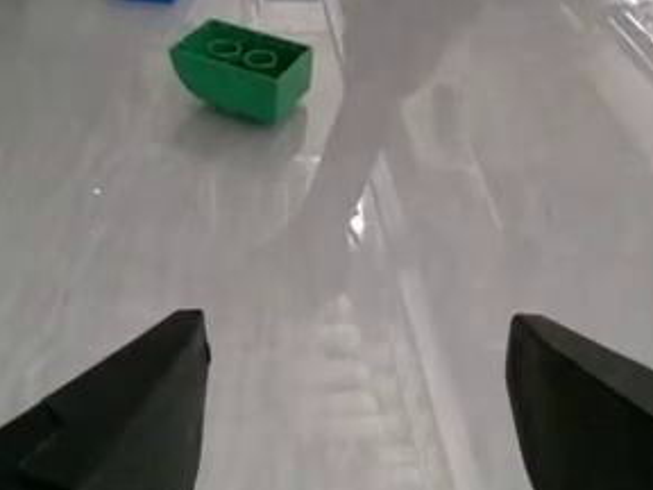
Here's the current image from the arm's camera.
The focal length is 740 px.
1. Find the green block and give the pixel.
241,66
